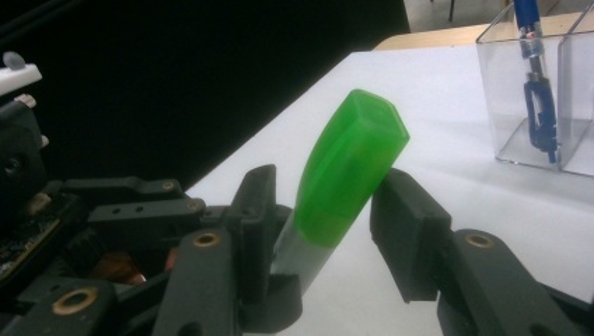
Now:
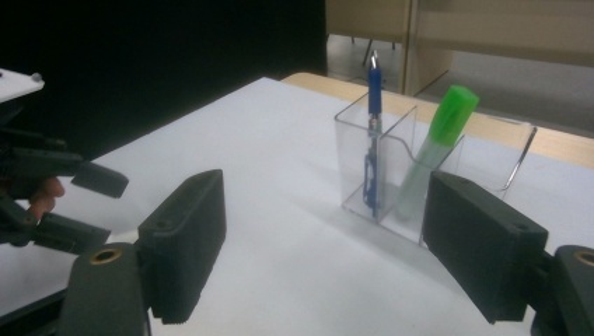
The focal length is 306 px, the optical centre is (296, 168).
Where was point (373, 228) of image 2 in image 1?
[555, 178]
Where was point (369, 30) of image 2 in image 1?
out of view
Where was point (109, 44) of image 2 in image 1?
[204, 70]
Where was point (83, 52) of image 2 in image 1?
[186, 83]
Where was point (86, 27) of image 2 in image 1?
[183, 61]
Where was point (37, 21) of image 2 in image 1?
[149, 68]
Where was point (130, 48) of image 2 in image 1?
[221, 68]
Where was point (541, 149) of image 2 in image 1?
out of view
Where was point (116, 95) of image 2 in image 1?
[218, 115]
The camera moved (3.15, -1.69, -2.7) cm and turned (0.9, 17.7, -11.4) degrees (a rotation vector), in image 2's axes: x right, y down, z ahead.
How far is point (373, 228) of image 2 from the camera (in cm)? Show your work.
Same point in image 1: (555, 178)
Lens distortion: small
Corrected for the turn = (555, 178) rotated by (-0.9, -17.7, 11.4) degrees = (418, 215)
Parallax in x = 418 − 373 = 45 px
Pixels from centre = 418 − 296 = 122 px
Depth = (focal length × move right − pixels from centre × move ahead) / parallax = (306 × 3.15 − 122 × (-2.7)) / 45 = (963.9 − (-329.4)) / 45 = 1293.3 / 45 = 28.7 cm
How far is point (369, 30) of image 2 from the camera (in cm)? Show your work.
Same point in image 1: out of view, so can't triangulate
Depth ≈ 172.7 cm
